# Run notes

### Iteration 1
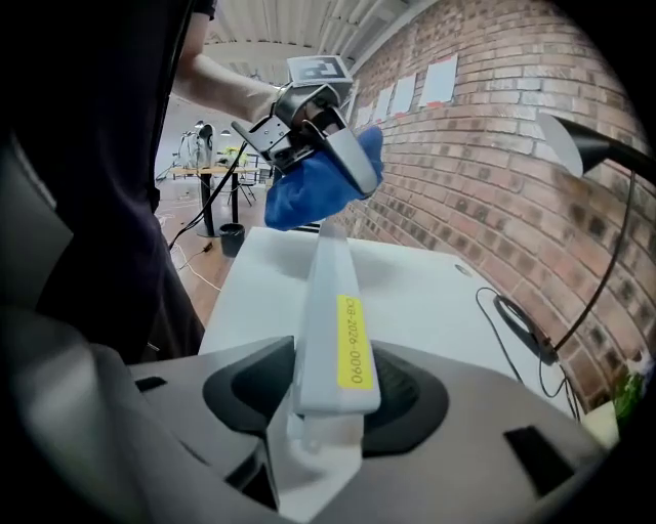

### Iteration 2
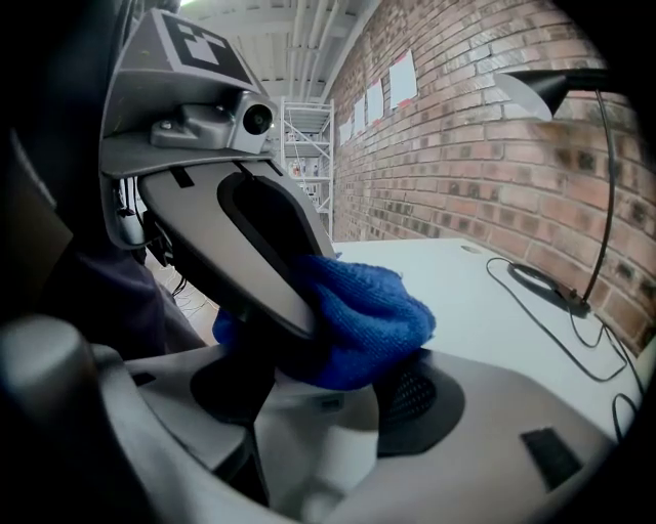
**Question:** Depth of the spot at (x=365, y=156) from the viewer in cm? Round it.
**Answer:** 97

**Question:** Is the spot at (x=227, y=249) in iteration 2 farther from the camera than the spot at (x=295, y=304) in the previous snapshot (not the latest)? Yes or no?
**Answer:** No

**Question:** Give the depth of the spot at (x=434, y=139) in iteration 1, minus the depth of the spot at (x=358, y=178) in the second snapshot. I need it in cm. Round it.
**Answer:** -65

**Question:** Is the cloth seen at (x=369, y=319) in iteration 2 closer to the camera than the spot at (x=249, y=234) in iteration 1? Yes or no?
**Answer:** Yes

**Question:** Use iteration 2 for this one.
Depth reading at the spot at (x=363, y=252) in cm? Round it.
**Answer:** 29

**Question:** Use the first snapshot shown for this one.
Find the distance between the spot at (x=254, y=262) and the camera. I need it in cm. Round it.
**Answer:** 19

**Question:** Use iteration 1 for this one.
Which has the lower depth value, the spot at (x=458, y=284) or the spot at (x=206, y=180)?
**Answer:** spot at (x=458, y=284)

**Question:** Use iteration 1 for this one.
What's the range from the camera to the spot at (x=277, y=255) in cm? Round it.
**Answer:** 21

